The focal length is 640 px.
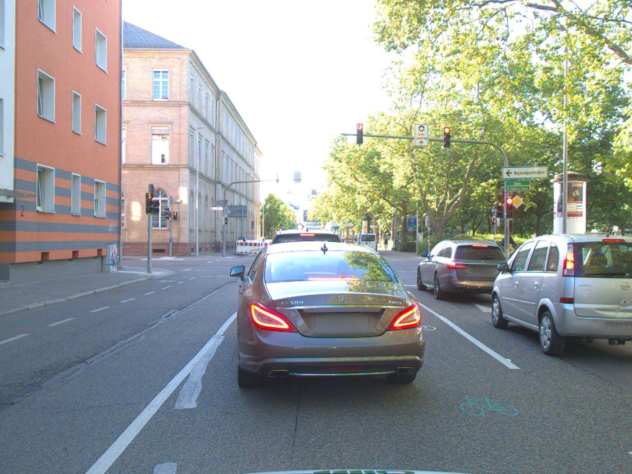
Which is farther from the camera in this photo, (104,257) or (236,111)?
(236,111)

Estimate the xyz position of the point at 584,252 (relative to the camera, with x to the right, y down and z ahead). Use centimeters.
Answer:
(353, 20, 831)

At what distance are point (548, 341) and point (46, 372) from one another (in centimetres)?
641

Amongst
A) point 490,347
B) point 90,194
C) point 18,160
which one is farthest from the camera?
point 90,194

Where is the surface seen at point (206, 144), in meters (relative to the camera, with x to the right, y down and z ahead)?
(-8.92, -7.22, 52.36)

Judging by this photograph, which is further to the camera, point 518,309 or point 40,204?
point 40,204

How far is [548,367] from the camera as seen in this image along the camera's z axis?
7.67 meters

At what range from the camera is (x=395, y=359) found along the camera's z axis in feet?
18.4

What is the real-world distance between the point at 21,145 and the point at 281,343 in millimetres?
15371

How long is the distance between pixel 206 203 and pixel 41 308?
38897 millimetres

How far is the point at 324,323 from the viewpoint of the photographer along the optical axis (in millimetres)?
5688

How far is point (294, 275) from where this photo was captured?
257 inches

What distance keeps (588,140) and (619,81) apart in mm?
30801

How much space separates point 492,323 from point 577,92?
12905 millimetres

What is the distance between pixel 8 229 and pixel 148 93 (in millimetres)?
28068

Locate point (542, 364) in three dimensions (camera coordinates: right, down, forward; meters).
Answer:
(2.78, 1.49, 7.79)

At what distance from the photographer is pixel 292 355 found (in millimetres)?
5555

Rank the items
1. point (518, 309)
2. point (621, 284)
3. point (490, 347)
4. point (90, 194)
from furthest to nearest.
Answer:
1. point (90, 194)
2. point (518, 309)
3. point (490, 347)
4. point (621, 284)

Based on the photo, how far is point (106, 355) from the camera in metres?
8.56

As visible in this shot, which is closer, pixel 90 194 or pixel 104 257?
pixel 90 194

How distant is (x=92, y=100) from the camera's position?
945 inches

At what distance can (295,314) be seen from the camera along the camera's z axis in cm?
563

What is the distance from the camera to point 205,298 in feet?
53.2
